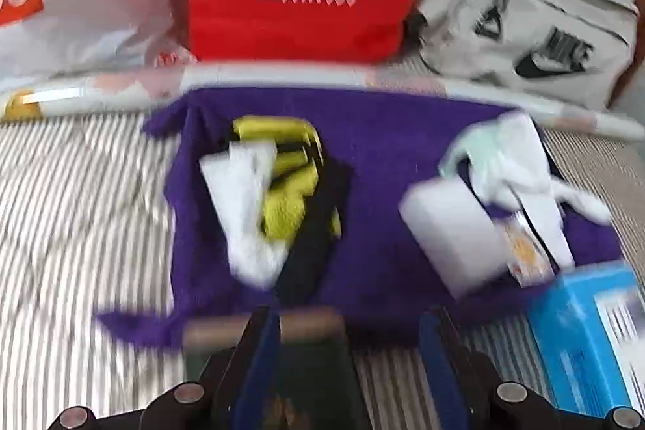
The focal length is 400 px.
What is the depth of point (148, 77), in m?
0.296
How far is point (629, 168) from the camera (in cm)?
47.0
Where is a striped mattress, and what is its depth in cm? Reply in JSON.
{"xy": [39, 225], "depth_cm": 23.5}
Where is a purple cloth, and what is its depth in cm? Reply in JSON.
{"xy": [394, 137], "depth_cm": 35.7}
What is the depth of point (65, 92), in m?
0.272
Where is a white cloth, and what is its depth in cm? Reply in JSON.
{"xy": [238, 175], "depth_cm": 24.0}
